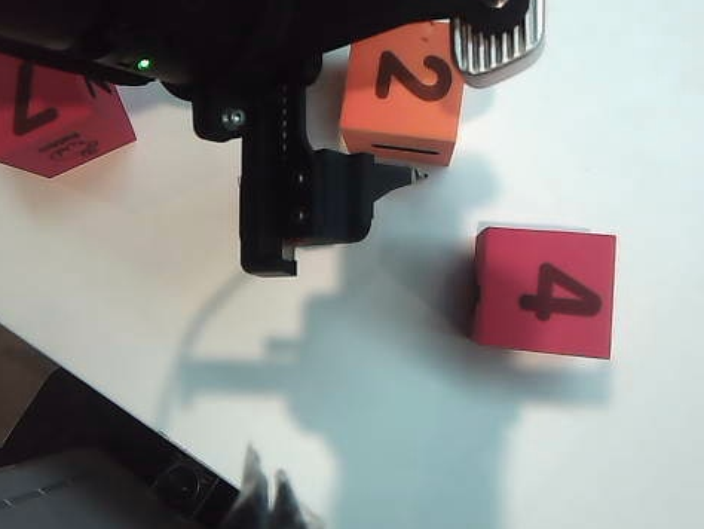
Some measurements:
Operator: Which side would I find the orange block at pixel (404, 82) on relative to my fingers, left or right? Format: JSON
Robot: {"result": "right"}
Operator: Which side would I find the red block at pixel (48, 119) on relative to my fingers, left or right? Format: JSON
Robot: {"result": "left"}
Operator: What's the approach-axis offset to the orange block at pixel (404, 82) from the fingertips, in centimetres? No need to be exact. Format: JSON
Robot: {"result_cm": 22}
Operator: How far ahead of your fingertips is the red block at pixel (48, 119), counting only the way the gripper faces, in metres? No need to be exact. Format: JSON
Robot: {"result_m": 0.22}
